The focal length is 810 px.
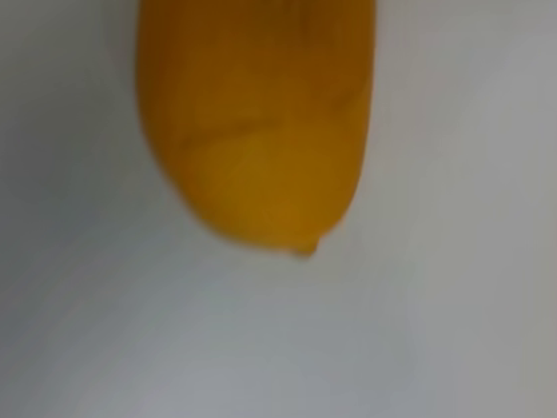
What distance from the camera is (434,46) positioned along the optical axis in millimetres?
254

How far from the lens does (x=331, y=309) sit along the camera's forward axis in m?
0.27

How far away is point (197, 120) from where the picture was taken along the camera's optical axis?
0.20m

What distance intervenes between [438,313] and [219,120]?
112mm

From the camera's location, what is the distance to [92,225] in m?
0.26

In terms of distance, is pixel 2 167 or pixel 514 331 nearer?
pixel 2 167

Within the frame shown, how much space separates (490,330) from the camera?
274 mm

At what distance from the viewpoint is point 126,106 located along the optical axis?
24.9cm

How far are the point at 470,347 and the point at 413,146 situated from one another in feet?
0.23

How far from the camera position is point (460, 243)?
26.7 cm

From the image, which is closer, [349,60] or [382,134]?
[349,60]

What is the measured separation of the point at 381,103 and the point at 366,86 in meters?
0.04

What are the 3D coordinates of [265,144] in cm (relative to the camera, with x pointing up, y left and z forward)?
(1.6, 0.3, 20.2)

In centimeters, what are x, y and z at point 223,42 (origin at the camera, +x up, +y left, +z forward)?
(4.1, 1.4, 20.0)

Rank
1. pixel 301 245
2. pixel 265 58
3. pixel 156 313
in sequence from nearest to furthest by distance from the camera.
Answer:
1. pixel 265 58
2. pixel 301 245
3. pixel 156 313

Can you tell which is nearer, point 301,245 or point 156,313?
point 301,245

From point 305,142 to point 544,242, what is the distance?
0.11 meters

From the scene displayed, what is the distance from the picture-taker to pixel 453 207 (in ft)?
0.87

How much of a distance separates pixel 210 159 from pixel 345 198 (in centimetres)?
3.9

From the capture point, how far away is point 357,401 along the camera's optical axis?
277 mm

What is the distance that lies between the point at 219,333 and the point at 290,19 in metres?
0.11

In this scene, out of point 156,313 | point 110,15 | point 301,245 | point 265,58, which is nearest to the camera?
point 265,58

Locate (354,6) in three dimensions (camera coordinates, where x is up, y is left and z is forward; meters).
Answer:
(0.051, -0.019, 0.207)
